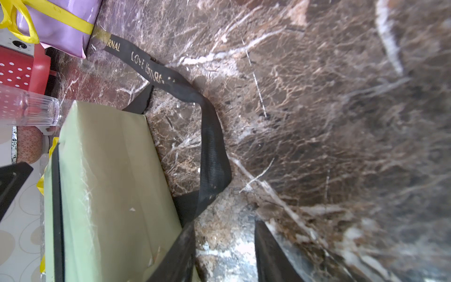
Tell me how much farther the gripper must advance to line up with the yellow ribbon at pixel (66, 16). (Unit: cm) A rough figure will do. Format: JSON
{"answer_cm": 24}

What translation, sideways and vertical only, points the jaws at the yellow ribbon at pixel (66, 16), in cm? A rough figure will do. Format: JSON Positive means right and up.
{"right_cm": -25, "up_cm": 14}

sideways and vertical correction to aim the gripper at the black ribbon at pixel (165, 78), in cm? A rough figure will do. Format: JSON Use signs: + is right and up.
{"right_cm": -6, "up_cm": 7}

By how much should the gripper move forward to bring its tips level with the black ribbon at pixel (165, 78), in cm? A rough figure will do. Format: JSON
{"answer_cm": 11}

